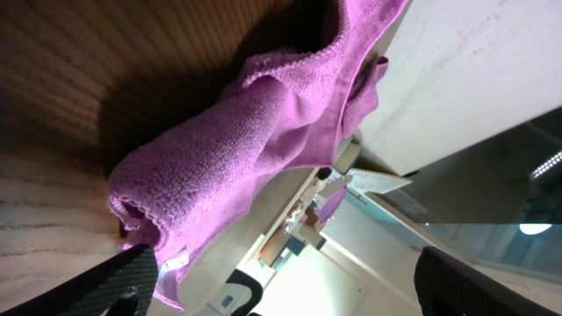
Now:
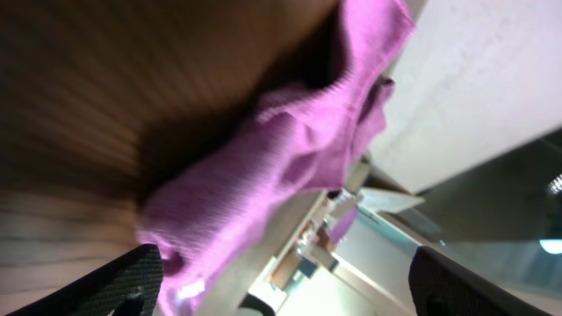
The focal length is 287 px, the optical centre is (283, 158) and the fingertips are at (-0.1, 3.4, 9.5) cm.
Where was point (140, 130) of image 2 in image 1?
[108, 83]
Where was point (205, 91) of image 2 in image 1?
[183, 44]
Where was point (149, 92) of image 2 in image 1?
[119, 40]
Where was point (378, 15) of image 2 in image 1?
out of view
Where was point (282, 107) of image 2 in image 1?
[271, 71]
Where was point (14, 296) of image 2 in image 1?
out of view
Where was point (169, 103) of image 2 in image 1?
[143, 54]
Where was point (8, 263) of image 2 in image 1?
out of view
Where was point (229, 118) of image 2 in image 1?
[210, 79]
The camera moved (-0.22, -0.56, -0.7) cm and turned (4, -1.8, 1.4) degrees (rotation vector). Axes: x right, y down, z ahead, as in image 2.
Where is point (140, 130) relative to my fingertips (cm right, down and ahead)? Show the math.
In image 1: (108, 83)
Lens distortion: small
Without the rotation = (108, 83) rotated by (-4, 1.8, -1.4) degrees = (121, 109)
Disparity in y = 109 − 130 = -21 px
Pixels from centre = 109 − 158 = -49 px
Depth = (focal length × move down − pixels from centre × move ahead) / disparity = (287 × (-0.56) − (-49) × (-0.7)) / (-21) = (-160.72 − 34.3) / (-21) = -195.02 / (-21) = 9.3 cm
Right of the camera = (x − centre x) × depth / focal length = (140 − 283) × 9.3 / 287 = -4.6 cm
Down from the camera = (y − centre y) × depth / focal length = (130 − 158) × 9.3 / 287 = -0.9 cm
From the fingertips = (right, down, depth) − fingertips = (-4.6, -0.9, 9.3) − (-0.1, 3.4, 9.5) = (-4.5, -4.3, -0.2) cm
Would the fingertips close on that exact spot? no
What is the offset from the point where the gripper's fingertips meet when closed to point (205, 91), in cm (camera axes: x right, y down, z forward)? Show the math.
In image 1: (183, 44)
Lens distortion: small
Without the rotation = (183, 44) rotated by (-4, 1.8, -1.4) degrees = (193, 70)
Disparity in y = 70 − 91 = -21 px
Pixels from centre = 70 − 158 = -88 px
Depth = (focal length × move down − pixels from centre × move ahead) / disparity = (287 × (-0.56) − (-88) × (-0.7)) / (-21) = (-160.72 − 61.6) / (-21) = -222.32 / (-21) = 10.6 cm
Right of the camera = (x − centre x) × depth / focal length = (205 − 283) × 10.6 / 287 = -2.9 cm
Down from the camera = (y − centre y) × depth / focal length = (91 − 158) × 10.6 / 287 = -2.5 cm
From the fingertips = (right, down, depth) − fingertips = (-2.9, -2.5, 10.6) − (-0.1, 3.4, 9.5) = (-2.8, -5.9, 1.1) cm
Would the fingertips close on that exact spot? no
